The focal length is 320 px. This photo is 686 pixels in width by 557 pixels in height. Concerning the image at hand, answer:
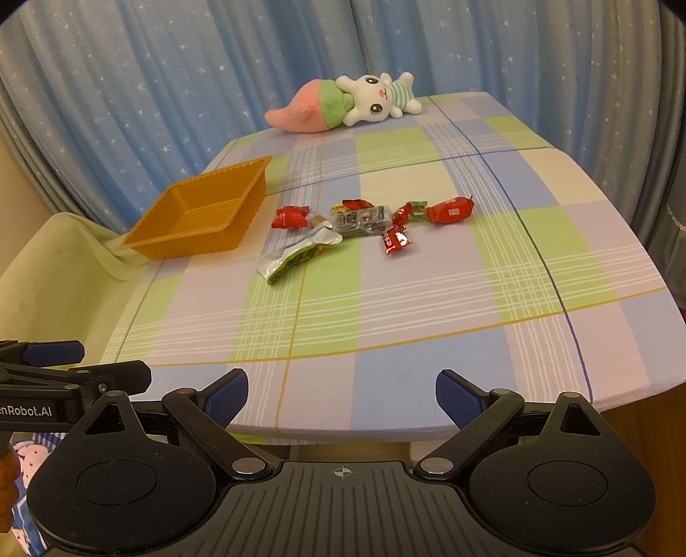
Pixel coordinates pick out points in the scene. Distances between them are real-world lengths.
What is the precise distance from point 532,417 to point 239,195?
2.062ft

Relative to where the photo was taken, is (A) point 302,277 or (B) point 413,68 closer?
(A) point 302,277

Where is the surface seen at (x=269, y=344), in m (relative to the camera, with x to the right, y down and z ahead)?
(-0.081, 0.053, 0.351)

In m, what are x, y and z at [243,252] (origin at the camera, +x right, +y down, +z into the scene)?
(-0.152, -0.069, 0.477)

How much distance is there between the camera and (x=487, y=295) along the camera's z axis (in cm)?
31.6

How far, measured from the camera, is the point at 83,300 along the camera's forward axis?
1.041 meters

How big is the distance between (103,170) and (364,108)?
1.125 m

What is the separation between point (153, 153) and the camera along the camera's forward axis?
38.39 inches

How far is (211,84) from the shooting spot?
2.599 feet

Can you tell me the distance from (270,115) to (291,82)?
19.9cm

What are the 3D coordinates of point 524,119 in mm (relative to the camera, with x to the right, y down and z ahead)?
(633, -615, 856)

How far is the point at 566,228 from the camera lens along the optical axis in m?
0.341

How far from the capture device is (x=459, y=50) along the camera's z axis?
673 millimetres

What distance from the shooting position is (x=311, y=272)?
0.408 m

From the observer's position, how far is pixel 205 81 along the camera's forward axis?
782 millimetres

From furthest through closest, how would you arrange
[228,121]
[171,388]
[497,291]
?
[228,121]
[171,388]
[497,291]

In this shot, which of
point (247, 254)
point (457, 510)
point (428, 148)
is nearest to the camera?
point (457, 510)

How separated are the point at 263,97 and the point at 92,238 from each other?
0.954 m

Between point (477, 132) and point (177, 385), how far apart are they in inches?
26.90

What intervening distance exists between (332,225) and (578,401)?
1.290 feet

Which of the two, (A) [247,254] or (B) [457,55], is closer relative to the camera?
(A) [247,254]

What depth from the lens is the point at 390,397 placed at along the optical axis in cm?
27.6

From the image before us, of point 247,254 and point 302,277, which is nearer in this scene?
point 302,277
